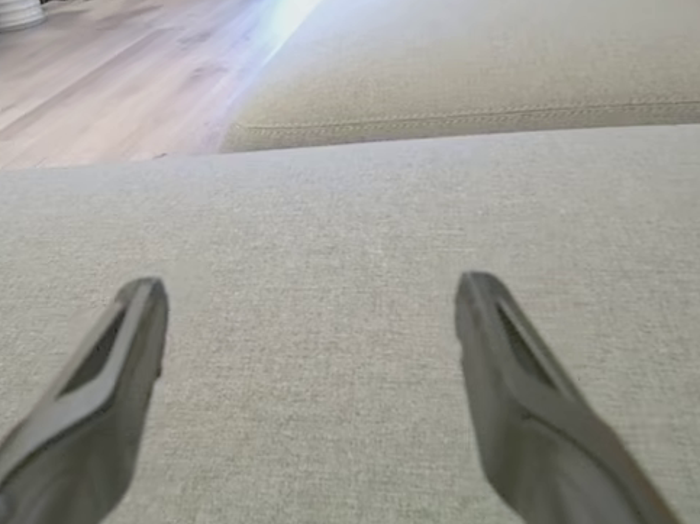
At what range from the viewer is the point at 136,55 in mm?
2484

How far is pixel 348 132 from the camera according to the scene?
64.2cm

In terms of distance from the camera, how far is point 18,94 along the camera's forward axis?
2209 millimetres

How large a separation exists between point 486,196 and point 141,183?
0.221 m

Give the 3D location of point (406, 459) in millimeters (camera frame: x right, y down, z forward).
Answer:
(17, 61, 225)

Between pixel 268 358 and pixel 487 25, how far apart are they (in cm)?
57.3

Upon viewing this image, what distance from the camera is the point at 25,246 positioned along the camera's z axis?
0.376 m

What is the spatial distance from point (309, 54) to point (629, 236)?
523mm

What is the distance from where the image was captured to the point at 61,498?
0.071 metres

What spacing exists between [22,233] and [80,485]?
0.356 m

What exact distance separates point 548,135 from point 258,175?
0.184 meters

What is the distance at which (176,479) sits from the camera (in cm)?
22.8

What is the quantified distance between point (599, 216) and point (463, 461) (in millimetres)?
164

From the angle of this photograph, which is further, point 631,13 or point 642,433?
point 631,13

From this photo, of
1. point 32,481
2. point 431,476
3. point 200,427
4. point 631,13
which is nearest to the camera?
point 32,481

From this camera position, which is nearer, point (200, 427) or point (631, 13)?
point (200, 427)

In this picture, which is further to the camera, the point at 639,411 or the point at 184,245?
the point at 184,245

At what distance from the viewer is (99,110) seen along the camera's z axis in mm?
1934

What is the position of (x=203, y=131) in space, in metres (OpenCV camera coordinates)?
(-0.354, -0.317, 1.692)

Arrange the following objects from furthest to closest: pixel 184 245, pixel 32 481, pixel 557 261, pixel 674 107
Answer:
pixel 674 107
pixel 184 245
pixel 557 261
pixel 32 481

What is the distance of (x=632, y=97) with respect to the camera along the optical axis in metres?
0.603

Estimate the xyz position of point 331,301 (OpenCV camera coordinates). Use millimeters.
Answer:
(-8, 16, 295)

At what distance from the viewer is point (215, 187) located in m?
0.420
